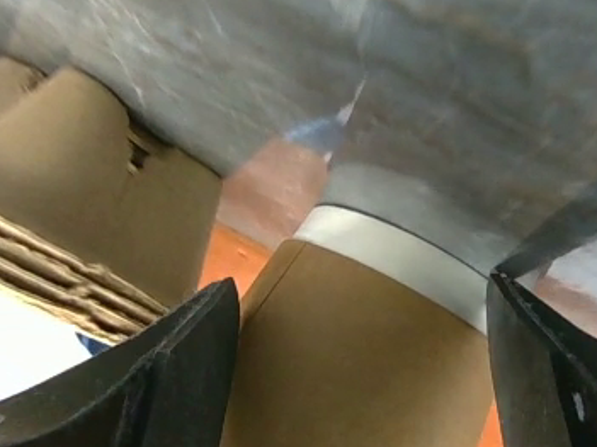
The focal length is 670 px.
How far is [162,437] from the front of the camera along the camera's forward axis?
0.093m

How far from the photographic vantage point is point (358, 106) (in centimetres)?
10.1

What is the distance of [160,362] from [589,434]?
5.7 centimetres

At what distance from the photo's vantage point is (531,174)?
0.090 metres

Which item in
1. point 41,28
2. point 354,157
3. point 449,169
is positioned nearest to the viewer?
point 449,169

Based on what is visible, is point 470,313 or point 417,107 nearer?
point 417,107

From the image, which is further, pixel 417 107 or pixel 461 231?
pixel 461 231

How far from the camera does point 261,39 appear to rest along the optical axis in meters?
0.098

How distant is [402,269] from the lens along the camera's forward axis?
0.141 metres

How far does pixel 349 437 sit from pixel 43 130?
0.102 metres

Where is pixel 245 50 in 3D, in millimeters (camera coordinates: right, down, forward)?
(-8, -27, 105)

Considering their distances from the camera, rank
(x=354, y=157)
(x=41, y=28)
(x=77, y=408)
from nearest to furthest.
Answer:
(x=77, y=408), (x=354, y=157), (x=41, y=28)

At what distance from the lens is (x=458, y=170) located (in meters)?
0.104

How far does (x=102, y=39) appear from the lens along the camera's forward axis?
0.143 metres

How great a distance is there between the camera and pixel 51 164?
0.162 metres

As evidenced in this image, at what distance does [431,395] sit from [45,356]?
0.536 meters

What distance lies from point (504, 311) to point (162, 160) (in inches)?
4.46

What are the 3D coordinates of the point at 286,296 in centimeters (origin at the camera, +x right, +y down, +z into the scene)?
(-0.2, 1.6, 14.5)

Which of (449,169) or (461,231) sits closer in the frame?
(449,169)

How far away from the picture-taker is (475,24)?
0.213 ft

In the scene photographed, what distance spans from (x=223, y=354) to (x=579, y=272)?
0.223ft

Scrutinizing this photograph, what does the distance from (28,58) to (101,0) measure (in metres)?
0.092

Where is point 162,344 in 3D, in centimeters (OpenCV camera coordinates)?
(-2.0, 1.8, 10.3)
